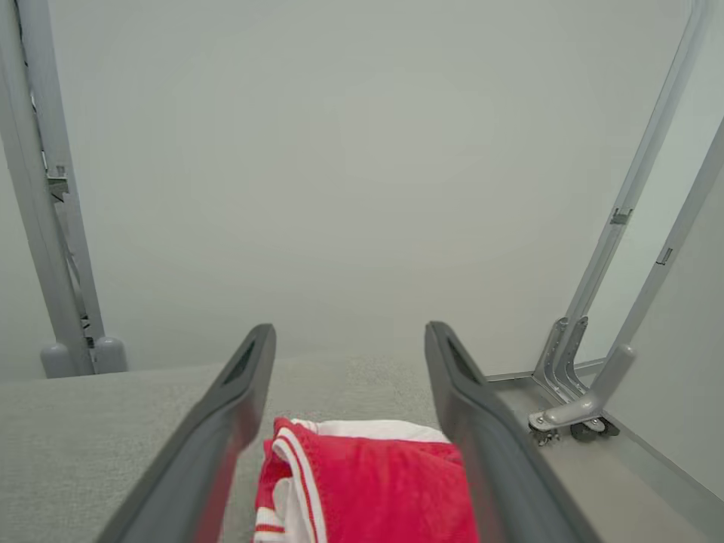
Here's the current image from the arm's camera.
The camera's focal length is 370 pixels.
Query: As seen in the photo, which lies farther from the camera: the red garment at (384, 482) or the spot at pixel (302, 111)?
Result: The spot at pixel (302, 111)
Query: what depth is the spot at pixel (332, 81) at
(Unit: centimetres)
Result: About 53 centimetres
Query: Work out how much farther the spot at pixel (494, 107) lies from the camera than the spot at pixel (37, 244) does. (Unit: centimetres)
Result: About 13 centimetres
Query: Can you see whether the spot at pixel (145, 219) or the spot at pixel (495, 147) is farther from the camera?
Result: The spot at pixel (495, 147)
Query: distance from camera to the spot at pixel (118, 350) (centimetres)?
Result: About 57 centimetres
